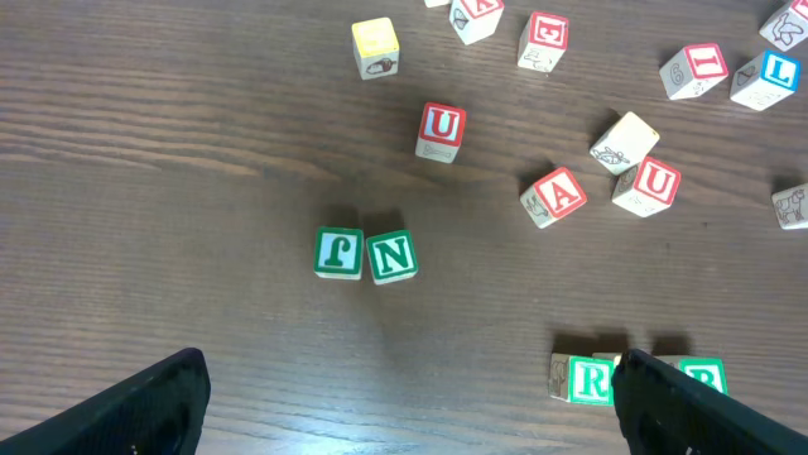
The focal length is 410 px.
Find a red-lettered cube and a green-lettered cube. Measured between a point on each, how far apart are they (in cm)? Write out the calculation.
Red-lettered cube: at (553, 196), depth ≈ 28.7 cm
Green-lettered cube: at (337, 250), depth ≈ 26.7 cm
Gap across the image ≈ 15.2 cm
Depth gap = 28.7 - 26.7 = 2.0 cm
Straight-line distance = √(gap across the image² + depth gap²) = √(15.2² + 2.0²) = 15.3 cm
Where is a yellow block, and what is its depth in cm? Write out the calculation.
Location: (374, 33)
Opposite edges: (355, 41), (394, 33)
Size in pixels = √((394 - 355)² + (41 - 33)²) = 40 px
Actual size ≈ 2.9 cm
Depth = focal length × actual size / size in pixels = 410 × 2.9 / 40 = 29.7 cm
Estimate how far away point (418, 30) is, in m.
0.345
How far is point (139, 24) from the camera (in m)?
0.329
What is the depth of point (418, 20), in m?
0.348
